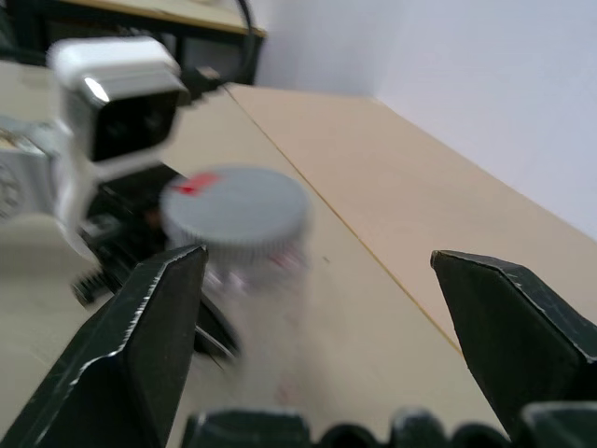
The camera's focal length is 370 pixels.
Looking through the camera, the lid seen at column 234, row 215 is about 0.119 m away.
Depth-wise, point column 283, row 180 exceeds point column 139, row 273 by 0.076 m.
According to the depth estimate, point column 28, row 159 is 0.194 m from the camera.
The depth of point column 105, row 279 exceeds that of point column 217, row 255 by 0.045 m.
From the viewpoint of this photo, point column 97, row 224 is 0.164 m away.
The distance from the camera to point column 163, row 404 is 0.068 m.
